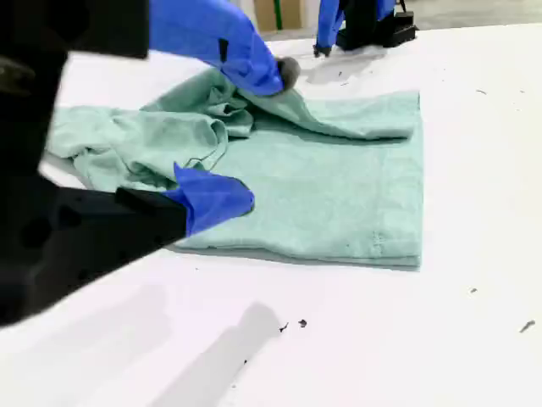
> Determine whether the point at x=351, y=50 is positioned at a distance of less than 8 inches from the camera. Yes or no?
No.
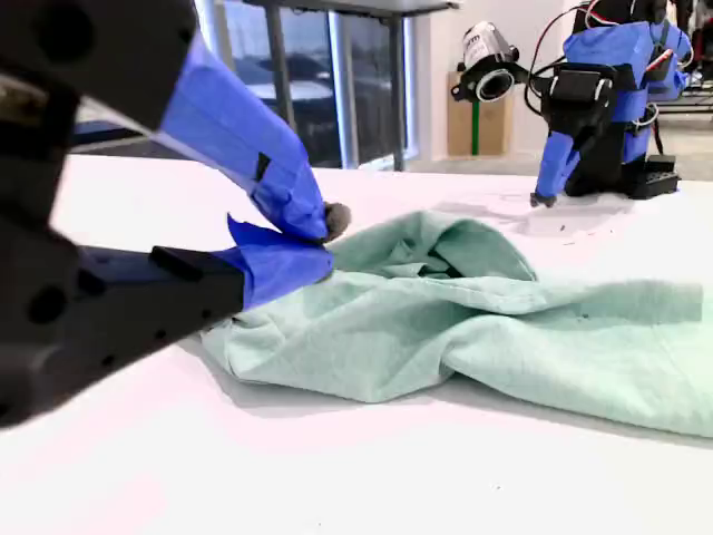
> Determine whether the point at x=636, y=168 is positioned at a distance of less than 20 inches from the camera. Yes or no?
Yes.
